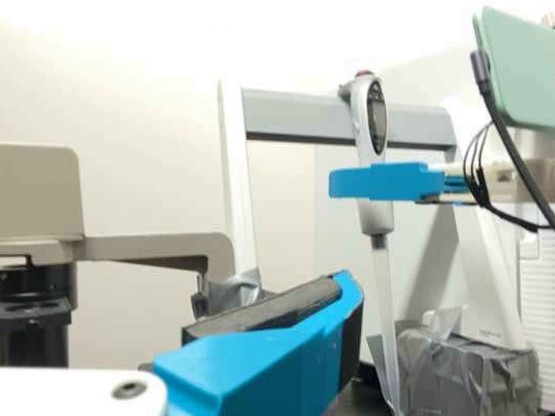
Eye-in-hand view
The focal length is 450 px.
Q: Point to a grey taped block, then give the depth in inches.
A: (x=466, y=391), 17.3 inches
Q: How far into the scene is point (x=399, y=12), counting from the camera? Use inches.
A: 40.3
